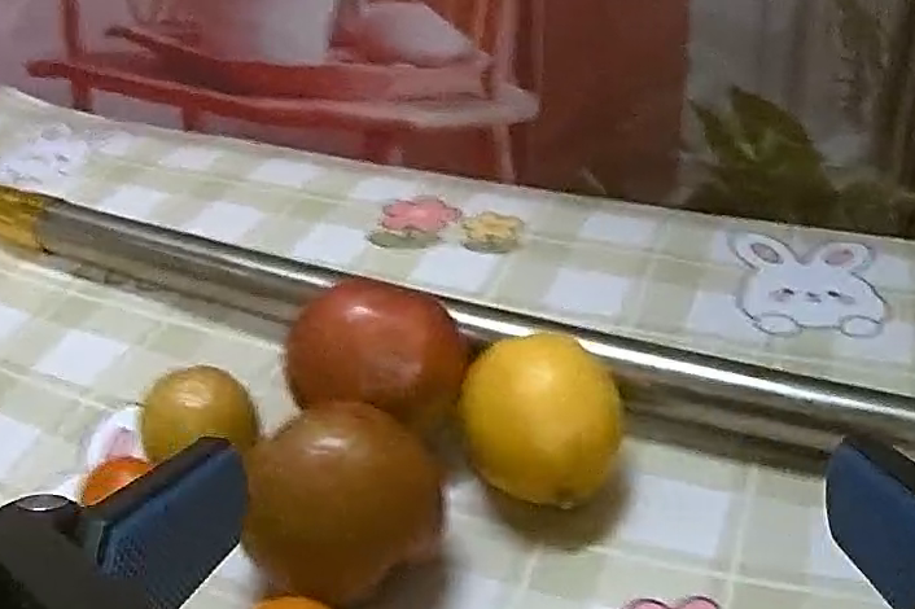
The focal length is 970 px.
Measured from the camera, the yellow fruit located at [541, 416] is 32.2 cm away.
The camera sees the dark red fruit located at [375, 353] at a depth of 33.8 cm.
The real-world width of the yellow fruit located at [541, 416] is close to 5.8 cm.
